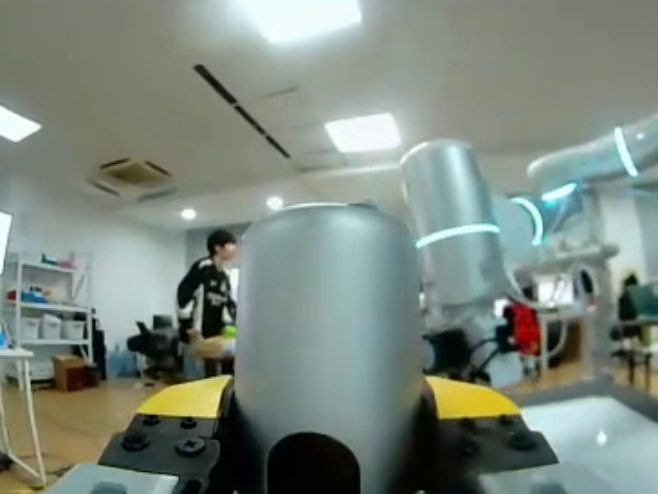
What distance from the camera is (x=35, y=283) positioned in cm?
367.7

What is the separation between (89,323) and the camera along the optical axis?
4160 mm

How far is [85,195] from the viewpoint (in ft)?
14.79

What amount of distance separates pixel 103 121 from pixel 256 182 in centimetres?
207.3

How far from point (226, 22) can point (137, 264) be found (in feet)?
13.96

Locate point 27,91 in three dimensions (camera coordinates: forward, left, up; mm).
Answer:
(2188, 2465, 1198)

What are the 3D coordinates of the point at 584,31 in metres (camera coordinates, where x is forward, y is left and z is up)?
(1.888, -1.782, 1.453)

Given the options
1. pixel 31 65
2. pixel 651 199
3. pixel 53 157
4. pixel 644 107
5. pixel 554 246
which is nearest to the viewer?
pixel 554 246

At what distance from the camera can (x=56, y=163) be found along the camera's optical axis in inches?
138.09

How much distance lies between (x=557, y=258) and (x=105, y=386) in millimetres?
4796

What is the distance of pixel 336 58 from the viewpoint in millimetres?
2387

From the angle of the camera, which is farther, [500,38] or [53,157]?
[53,157]

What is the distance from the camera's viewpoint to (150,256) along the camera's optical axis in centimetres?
543.1

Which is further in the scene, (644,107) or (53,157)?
(53,157)

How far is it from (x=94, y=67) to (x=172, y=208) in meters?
3.05

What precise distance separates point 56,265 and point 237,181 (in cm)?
254.2

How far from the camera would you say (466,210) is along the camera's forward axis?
38.7cm

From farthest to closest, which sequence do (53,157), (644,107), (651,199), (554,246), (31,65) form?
(651,199) → (53,157) → (644,107) → (31,65) → (554,246)

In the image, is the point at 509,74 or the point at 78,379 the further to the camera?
the point at 78,379

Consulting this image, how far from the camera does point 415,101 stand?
9.660 ft

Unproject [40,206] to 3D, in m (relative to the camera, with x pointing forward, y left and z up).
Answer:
(3.885, 3.724, 0.437)

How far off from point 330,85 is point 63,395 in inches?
159.77

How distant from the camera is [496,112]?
3.06 meters
